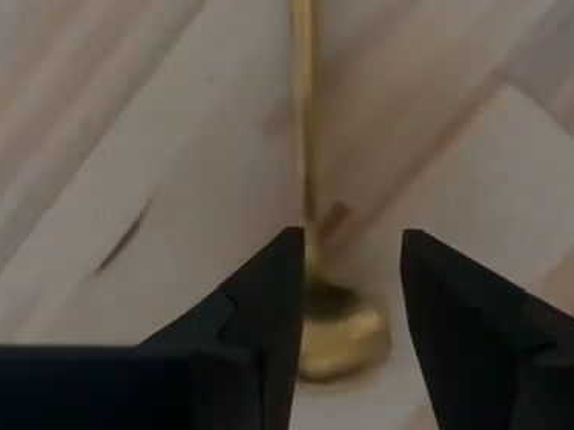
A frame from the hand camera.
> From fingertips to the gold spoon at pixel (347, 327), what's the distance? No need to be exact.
approx. 1in
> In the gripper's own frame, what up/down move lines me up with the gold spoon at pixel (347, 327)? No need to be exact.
down: 1in
